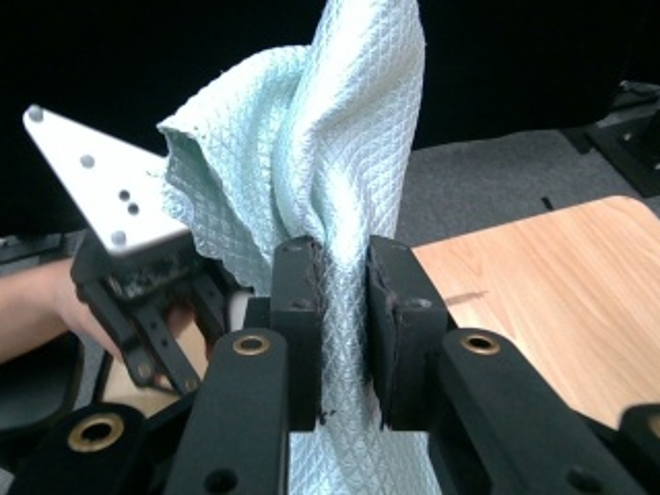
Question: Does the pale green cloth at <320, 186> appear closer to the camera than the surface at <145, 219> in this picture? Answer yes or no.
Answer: yes

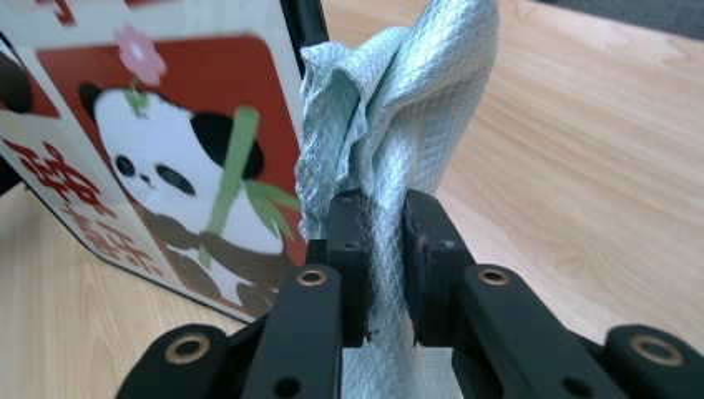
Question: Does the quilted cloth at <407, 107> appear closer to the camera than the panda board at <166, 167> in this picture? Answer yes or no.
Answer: yes

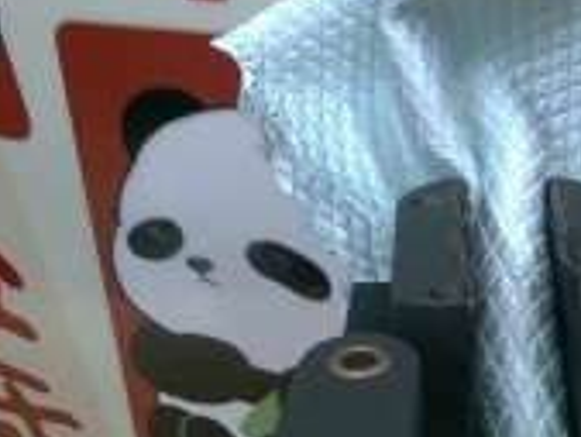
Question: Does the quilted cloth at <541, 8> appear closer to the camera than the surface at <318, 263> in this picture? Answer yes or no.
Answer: yes

